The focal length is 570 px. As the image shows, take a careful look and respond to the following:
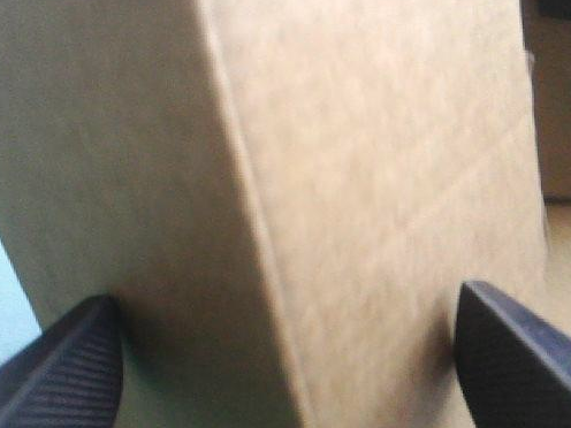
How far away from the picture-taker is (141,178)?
95 mm

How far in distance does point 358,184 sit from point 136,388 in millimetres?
71

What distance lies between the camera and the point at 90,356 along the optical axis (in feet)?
0.34

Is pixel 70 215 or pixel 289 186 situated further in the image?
pixel 70 215

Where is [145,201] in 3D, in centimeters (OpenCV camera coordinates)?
(-2.4, -0.2, 9.6)

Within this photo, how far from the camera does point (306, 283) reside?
0.291ft

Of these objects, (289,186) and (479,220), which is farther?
(479,220)

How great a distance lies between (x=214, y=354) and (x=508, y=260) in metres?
0.10

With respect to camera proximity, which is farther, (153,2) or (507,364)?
(507,364)

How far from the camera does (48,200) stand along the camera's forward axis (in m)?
0.12

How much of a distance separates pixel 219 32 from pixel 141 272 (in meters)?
0.05

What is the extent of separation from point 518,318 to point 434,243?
2.7 cm

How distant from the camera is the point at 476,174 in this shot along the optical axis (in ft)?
0.46

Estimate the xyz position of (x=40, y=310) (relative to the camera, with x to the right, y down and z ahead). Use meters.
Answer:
(-0.066, 0.026, 0.156)

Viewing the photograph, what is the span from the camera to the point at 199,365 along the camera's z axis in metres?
0.10

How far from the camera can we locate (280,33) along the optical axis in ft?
0.27

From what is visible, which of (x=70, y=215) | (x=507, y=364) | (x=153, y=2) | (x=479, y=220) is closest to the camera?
(x=153, y=2)

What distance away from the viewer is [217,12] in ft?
0.24

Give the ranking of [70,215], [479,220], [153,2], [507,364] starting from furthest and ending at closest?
[479,220]
[70,215]
[507,364]
[153,2]

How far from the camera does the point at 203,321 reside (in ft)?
0.32

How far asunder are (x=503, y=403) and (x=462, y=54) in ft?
0.25

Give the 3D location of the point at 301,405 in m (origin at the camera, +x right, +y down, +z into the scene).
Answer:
(0.002, 0.030, 0.090)

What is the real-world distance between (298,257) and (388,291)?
28 mm
